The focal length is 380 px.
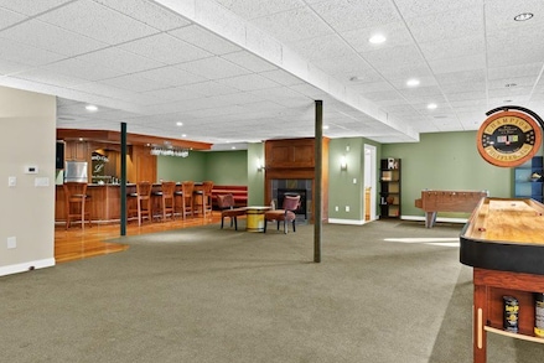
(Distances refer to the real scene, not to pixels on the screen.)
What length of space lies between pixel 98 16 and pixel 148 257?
389 cm

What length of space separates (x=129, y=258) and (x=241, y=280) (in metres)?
2.23

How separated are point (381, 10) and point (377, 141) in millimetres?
8754

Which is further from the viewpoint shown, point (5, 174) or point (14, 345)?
point (5, 174)

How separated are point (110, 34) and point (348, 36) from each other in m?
2.16

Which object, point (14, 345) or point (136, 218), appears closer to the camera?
point (14, 345)

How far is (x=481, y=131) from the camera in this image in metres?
3.94

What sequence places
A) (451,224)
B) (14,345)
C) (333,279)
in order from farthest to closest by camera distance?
1. (451,224)
2. (333,279)
3. (14,345)

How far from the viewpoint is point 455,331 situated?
299cm

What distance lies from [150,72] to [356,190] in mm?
7137

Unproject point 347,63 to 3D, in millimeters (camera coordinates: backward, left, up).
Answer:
(-4460, -915, 1415)

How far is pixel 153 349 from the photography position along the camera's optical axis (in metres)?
2.77

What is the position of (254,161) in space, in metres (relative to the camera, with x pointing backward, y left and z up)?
(-12.40, 0.54, 0.65)

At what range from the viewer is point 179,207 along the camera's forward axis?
1195cm

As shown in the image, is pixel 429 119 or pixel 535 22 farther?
pixel 429 119

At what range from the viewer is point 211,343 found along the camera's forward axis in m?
2.85

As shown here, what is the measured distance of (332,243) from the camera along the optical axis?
23.4ft

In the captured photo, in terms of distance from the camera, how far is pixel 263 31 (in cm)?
358

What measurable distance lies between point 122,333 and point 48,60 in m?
2.94

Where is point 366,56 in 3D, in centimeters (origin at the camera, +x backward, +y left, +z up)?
(-417, -107, 141)

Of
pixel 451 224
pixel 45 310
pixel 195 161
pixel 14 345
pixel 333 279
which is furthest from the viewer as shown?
pixel 195 161

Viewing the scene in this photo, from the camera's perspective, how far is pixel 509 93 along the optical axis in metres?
5.80

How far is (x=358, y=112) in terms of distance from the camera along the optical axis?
6415mm
